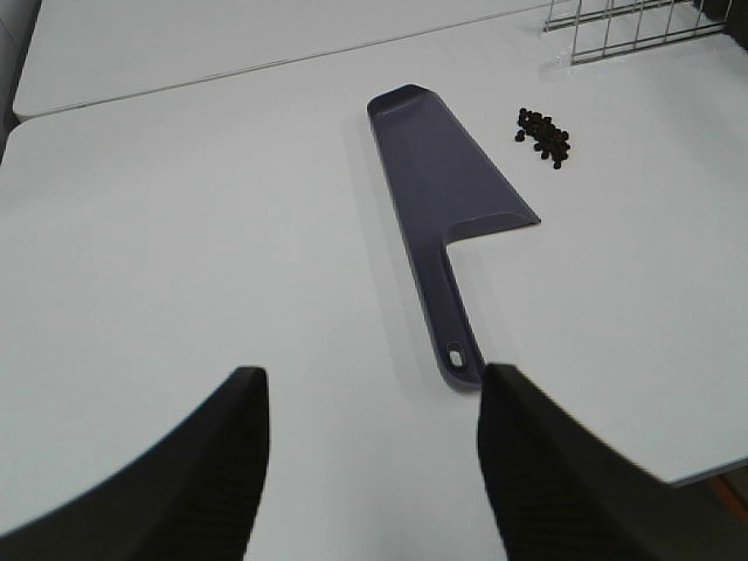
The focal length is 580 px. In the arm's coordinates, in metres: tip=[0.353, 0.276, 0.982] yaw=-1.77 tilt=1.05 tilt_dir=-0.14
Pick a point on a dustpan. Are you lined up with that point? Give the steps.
Dustpan: pixel (440, 187)
Going straight down, the gripper lands: below the picture
Offset right in the picture ≈ 0.043 m
Offset up in the picture ≈ 0.333 m
Picture right, in the arm's axes = (cos(yaw), sin(yaw)) = (cos(-1.77), sin(-1.77)) = (-0.198, -0.980)
Picture up, in the arm's axes = (-sin(yaw), cos(yaw)) = (0.980, -0.198)
Move = offset right * picture right + offset up * picture up = 0.043 * (-0.198, -0.980) + 0.333 * (0.980, -0.198) = (0.318, -0.108) m
Target = tip + move = (0.353, 0.276) + (0.318, -0.108) = (0.671, 0.168) m
Distance to move = sqrt(0.318^2 + (-0.108)^2) = 0.336 m
Lined up (within 0.02 m)? 0.336 >= 0.02, so no
